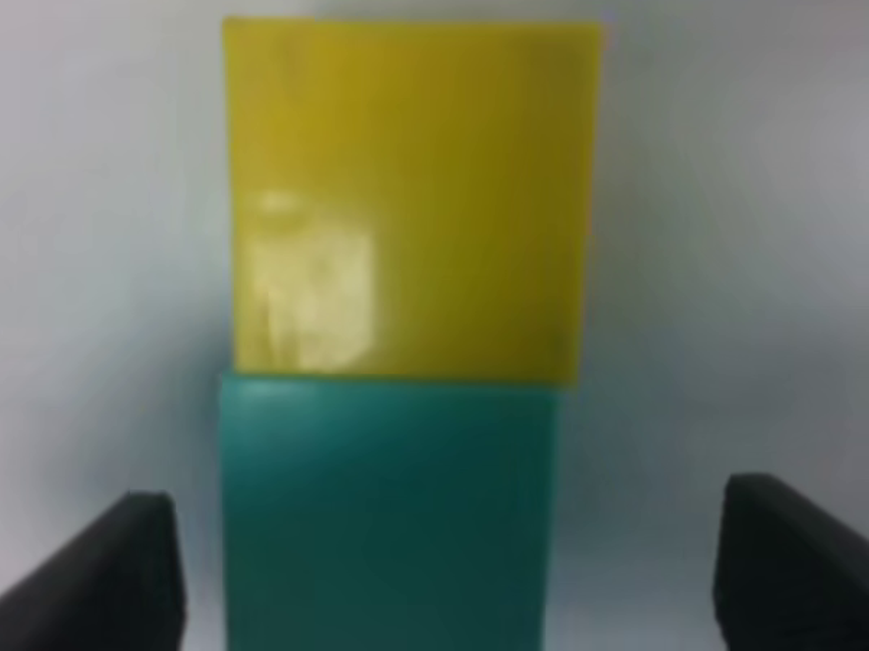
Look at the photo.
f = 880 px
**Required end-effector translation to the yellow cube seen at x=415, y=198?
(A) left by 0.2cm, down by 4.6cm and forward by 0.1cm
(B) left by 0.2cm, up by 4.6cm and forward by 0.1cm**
B

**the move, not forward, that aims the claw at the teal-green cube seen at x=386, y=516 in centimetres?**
Left by 0.6cm and up by 0.9cm.

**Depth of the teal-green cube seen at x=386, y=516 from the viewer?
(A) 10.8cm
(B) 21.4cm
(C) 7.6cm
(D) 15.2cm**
A

